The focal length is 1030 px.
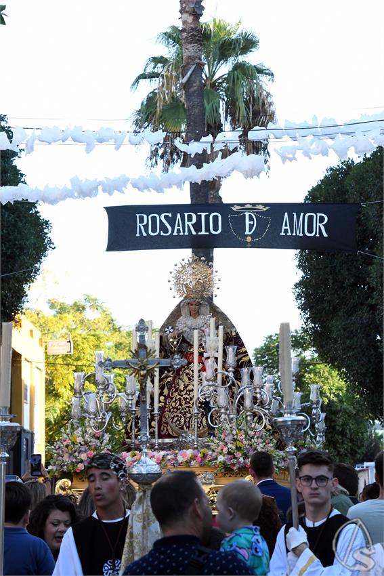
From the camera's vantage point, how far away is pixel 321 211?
38.6ft

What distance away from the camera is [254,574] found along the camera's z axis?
360 centimetres

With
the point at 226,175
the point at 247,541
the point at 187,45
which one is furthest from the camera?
the point at 187,45

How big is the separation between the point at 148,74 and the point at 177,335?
12.6 meters

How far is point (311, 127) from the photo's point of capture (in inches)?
412

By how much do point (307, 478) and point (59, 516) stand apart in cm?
188

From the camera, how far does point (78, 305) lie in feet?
144

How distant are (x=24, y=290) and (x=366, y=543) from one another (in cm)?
1737

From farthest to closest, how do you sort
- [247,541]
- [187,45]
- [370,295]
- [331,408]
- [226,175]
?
[331,408], [370,295], [187,45], [226,175], [247,541]

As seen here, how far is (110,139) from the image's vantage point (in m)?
10.1

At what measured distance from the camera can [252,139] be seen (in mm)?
10594

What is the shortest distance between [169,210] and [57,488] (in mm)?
3316

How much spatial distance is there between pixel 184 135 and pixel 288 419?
18163 millimetres

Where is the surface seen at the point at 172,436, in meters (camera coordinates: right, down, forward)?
(-0.25, 1.87, 13.01)

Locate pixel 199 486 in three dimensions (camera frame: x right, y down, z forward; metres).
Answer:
(0.03, 0.71, 3.68)

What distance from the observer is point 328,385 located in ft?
121

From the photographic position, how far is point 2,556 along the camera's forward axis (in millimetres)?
4480

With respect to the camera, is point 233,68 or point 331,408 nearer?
point 233,68

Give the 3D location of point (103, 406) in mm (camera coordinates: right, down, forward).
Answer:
(-899, 1207, 10547)

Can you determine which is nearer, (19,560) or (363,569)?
(363,569)

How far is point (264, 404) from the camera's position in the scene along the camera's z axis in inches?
447

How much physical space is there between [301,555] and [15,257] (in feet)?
55.0
